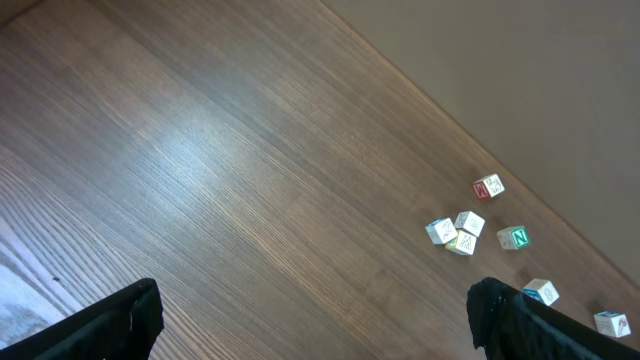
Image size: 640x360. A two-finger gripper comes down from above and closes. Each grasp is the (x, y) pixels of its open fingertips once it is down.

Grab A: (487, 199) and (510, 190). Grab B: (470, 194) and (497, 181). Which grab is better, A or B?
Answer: B

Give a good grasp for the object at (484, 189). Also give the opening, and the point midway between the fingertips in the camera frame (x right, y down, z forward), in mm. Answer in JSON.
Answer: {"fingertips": [[478, 169], [495, 203]], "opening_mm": 64, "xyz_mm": [282, 10, 548]}

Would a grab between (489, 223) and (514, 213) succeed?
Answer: No

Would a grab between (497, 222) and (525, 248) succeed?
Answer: Yes

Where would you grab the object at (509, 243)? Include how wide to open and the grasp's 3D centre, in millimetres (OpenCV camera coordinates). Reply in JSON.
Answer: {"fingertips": [[503, 217], [517, 257]], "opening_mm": 67, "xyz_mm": [314, 95, 535]}

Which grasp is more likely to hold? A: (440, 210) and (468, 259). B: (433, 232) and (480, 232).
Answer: A

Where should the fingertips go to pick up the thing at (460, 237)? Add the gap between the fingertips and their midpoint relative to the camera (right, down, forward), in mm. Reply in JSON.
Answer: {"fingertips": [[446, 214], [456, 262]], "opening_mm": 75, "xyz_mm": [207, 91, 514]}

